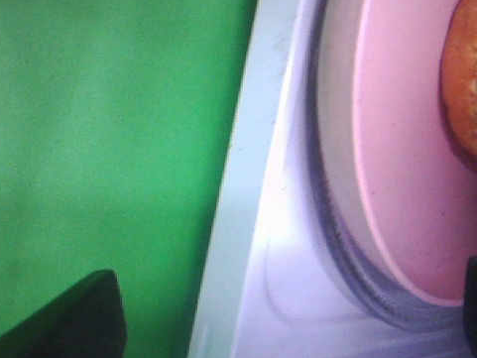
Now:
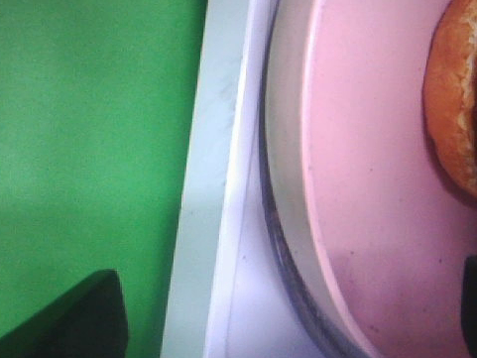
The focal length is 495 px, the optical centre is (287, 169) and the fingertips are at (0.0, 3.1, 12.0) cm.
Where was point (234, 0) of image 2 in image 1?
out of view
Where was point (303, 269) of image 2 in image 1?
[340, 191]
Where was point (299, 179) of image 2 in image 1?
[349, 108]
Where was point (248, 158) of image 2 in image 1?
[294, 104]
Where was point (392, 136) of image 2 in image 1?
[412, 97]
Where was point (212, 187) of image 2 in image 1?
[262, 127]
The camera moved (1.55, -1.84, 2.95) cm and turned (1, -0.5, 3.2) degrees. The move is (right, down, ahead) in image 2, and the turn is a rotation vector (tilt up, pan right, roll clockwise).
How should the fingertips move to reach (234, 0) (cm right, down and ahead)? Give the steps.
Same point in image 1: out of view, so can't triangulate
Estimated depth ≈ 15.9 cm
Right of the camera = (x - centre x) · depth / focal length = (234 - 287) · 15.9 / 495 = -1.7 cm
Down from the camera = (y - centre y) · depth / focal length = (0 - 169) · 15.9 / 495 = -5.4 cm
Offset = (right, down, depth) - fingertips = (-1.7, -5.4, 15.9) - (0.0, 3.1, 12.0) = (-1.7, -8.5, 3.9) cm
Would closing now pinch that exact spot? no
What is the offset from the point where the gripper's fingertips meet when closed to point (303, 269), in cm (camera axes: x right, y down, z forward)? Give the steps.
Same point in image 1: (340, 191)
Lens distortion: small
With the camera's turn undone = (340, 191) rotated by (-1, 0.5, -3.2) degrees = (346, 197)
Shift in y = 197 - 269 = -72 px
Pixels from centre = 197 - 169 = 28 px
Depth = (focal length · move down - pixels from centre · move ahead) / shift = (495 · (-1.84) - 28 · 2.95) / (-72) = (-910.8 - 82.6) / (-72) = -993.4 / (-72) = 13.8 cm
Right of the camera = (x - centre x) · depth / focal length = (303 - 287) · 13.8 / 495 = 0.4 cm
Down from the camera = (y - centre y) · depth / focal length = (269 - 169) · 13.8 / 495 = 2.8 cm
Offset = (right, down, depth) - fingertips = (0.4, 2.8, 13.8) - (0.0, 3.1, 12.0) = (0.4, -0.3, 1.8) cm
Would closing now pinch that exact spot? no
